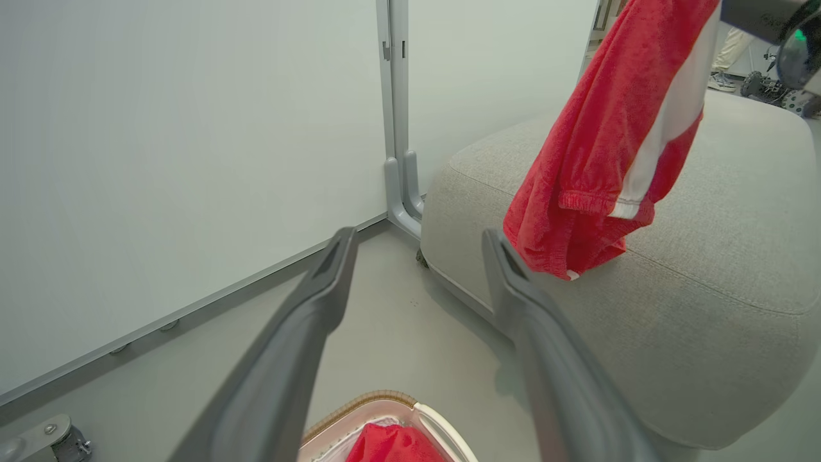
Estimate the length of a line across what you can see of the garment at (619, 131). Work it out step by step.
Real span ≈ 10.9 cm
Edges: (567, 102), (682, 166)
Apparent span = √((682 - 567)² + (166 - 102)²) = 132 px
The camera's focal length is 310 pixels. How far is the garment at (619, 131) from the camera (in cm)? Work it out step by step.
Depth = focal length · real span / apparent span = 310 · 10.9 / 132 = 25.6 cm
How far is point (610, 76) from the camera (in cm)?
23.2
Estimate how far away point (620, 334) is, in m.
0.395
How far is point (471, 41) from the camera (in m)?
0.847
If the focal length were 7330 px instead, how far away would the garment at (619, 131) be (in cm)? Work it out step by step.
Depth = focal length · real span / apparent span = 7330 · 10.9 / 132 = 605.3 cm
